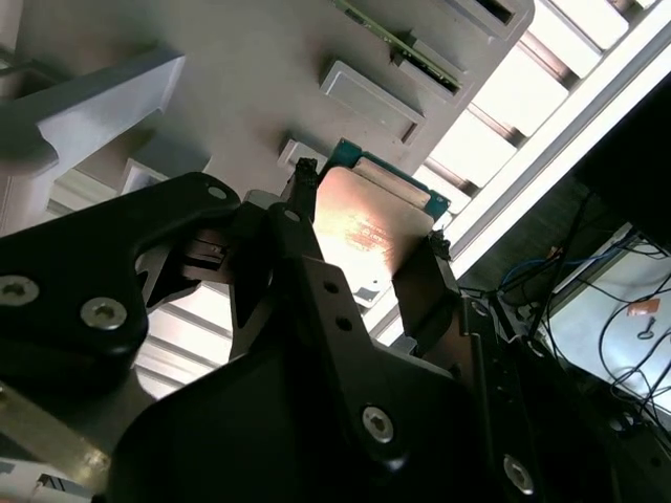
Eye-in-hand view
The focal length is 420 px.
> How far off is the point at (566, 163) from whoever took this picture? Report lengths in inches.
about 10.0 inches
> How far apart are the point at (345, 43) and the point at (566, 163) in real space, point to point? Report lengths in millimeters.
about 153 millimeters
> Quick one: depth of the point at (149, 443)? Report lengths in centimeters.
about 5.4 centimeters
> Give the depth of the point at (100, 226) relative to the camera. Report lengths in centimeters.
about 7.8 centimeters
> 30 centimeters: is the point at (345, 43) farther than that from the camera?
no
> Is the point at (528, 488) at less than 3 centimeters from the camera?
no
